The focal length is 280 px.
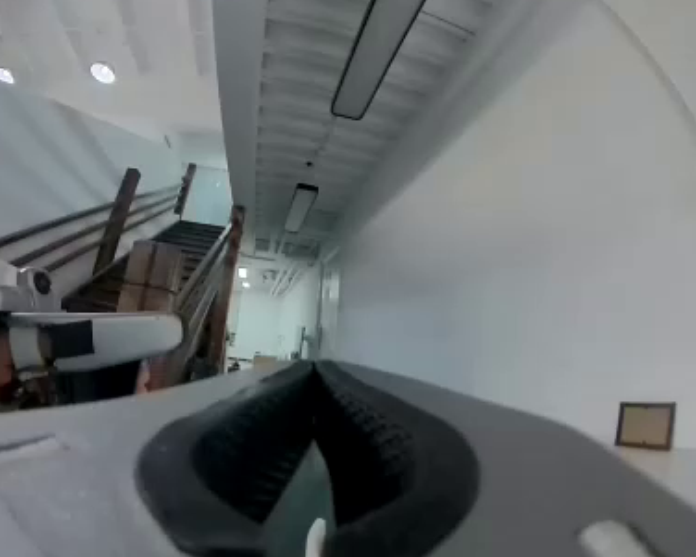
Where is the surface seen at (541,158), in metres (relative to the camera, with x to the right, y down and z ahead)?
(0.808, -0.454, 0.969)

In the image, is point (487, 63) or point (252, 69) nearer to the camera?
point (487, 63)

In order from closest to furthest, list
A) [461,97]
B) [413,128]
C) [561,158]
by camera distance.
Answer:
[561,158]
[461,97]
[413,128]

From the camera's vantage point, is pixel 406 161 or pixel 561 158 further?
pixel 406 161

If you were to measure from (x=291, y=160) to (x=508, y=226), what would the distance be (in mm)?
2357

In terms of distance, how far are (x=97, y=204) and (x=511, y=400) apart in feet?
13.48

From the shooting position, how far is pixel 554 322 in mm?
913

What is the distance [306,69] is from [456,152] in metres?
1.22

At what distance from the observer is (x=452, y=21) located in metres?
1.23

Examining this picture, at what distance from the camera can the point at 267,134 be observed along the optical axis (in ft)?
7.76

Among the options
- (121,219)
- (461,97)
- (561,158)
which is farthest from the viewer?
(121,219)

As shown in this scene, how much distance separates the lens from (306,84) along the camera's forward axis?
1.77 meters

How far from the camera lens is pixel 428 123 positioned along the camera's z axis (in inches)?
73.16

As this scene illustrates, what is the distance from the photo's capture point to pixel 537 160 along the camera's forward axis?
99.0 centimetres

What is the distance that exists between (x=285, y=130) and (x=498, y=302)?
7.319ft

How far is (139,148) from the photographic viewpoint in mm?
3122

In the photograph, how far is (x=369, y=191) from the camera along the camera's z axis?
3043 mm

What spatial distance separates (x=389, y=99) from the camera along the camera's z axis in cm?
191.9

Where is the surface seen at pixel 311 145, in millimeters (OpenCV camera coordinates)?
(-344, -1317, 2535)

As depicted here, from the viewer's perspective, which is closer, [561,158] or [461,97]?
[561,158]

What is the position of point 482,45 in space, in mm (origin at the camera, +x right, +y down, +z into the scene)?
(849, -1326, 1233)

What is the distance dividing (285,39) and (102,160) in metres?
2.73

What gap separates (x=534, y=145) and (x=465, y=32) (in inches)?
40.18
